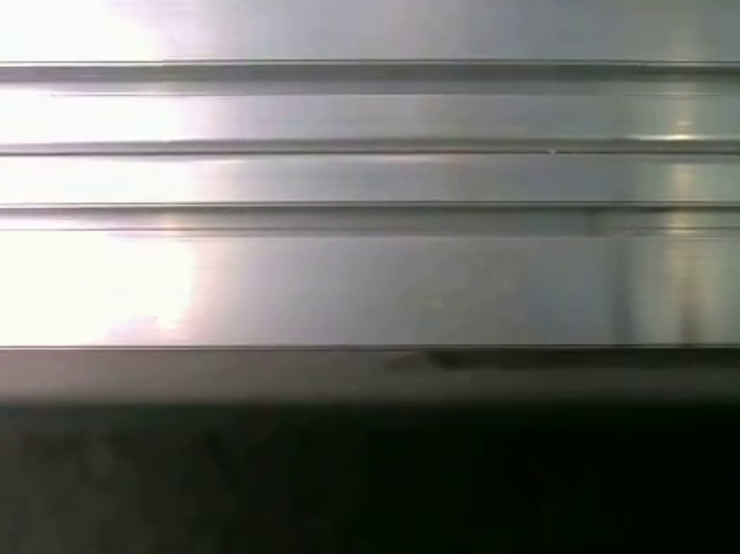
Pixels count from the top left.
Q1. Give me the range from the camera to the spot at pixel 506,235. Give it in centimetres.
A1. 20.8

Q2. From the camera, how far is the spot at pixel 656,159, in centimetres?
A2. 19.8

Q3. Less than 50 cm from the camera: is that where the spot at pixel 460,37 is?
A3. yes

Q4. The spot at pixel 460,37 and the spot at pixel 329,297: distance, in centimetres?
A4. 8.5

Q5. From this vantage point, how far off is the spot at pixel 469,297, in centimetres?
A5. 21.1

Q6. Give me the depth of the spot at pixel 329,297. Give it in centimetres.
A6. 21.4

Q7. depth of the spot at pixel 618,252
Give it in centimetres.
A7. 20.5

